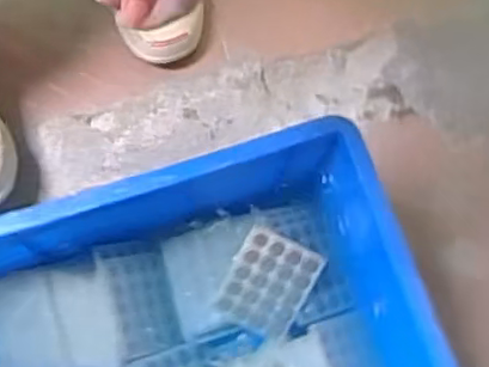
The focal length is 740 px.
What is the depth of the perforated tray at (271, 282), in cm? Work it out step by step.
Opposite edges: (292, 239), (243, 329)
Physical size ≈ 9.9 cm
Size in the image = √((292 − 243)² + (329 − 239)²) = 102 px
Depth = focal length × physical size ÷ size in the image = 740 × 9.9 ÷ 102 = 71.8 cm
